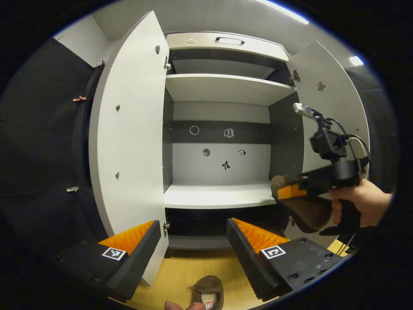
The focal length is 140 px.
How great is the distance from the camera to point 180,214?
1.974 ft

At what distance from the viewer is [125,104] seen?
16.5 cm

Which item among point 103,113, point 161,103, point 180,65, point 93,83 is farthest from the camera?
point 93,83

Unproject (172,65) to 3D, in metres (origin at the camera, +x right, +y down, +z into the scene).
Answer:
(-0.137, -0.450, 0.478)

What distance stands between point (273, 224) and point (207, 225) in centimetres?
29.6

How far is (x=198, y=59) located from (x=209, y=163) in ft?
1.777

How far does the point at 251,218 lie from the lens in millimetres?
563

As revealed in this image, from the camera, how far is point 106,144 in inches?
5.17

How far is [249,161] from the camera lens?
2.177 feet

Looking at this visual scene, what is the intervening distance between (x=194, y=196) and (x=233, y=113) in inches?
18.60

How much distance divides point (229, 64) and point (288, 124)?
1.304 feet

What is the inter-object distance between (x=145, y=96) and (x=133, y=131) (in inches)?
3.68

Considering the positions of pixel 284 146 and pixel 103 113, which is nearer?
pixel 103 113

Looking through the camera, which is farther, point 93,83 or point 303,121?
point 93,83

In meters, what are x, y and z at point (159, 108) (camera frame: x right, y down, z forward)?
(-0.122, -0.143, 0.329)

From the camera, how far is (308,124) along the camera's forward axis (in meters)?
0.355

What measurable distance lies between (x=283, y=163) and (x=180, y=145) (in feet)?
1.559

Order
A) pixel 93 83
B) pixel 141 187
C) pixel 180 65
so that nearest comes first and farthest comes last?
1. pixel 141 187
2. pixel 180 65
3. pixel 93 83

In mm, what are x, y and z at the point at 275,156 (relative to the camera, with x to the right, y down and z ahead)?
(338, 10, 612)

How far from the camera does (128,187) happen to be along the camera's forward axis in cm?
18.4

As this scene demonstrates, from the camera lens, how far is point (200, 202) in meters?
0.397

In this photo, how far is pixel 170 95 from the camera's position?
1.757 ft

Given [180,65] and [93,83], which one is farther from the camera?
[93,83]
